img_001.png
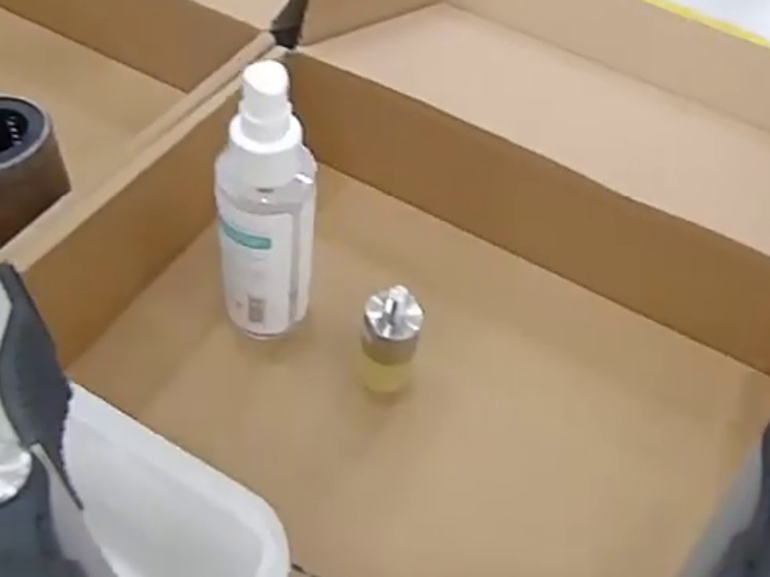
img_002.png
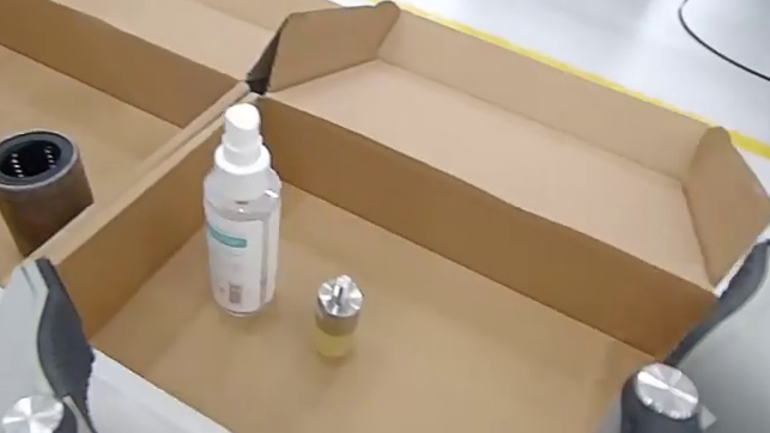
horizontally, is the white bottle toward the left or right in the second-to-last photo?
Left

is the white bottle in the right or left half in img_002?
Left

